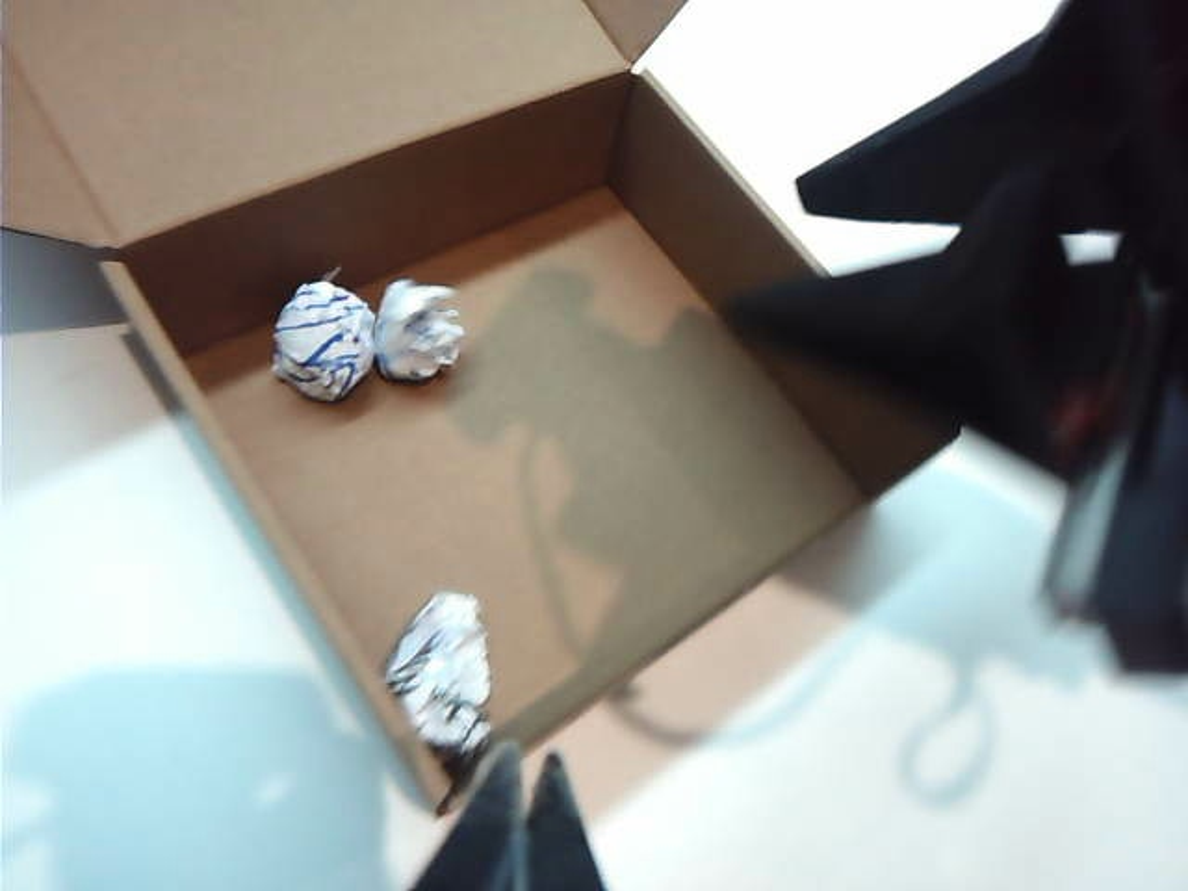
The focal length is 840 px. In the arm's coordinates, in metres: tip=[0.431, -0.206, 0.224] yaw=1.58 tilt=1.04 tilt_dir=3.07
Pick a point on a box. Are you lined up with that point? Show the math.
Box: pixel (617, 463)
Spot straight below the gripper: (484, 878)
Offset right in the image ~ 0.035 m
Offset up in the image ~ 0.140 m
Image right, in the arm's axes = (cos(yaw), sin(yaw)) = (cos(1.58), sin(1.58)) = (-0.009, 1.000)
Image up, in the arm's axes = (-sin(yaw), cos(yaw)) = (-1.000, -0.009)
Move = offset right * image right + offset up * image up = 0.035 * (-0.009, 1.000) + 0.140 * (-1.000, -0.009) = (-0.140, 0.034) m
Target = tip + move = (0.431, -0.206) + (-0.140, 0.034) = (0.291, -0.172) m
Distance to move = sqrt((-0.140)**2 + 0.034**2) = 0.144 m
Lined up (within 0.02 m)? 0.144 >= 0.02, so no
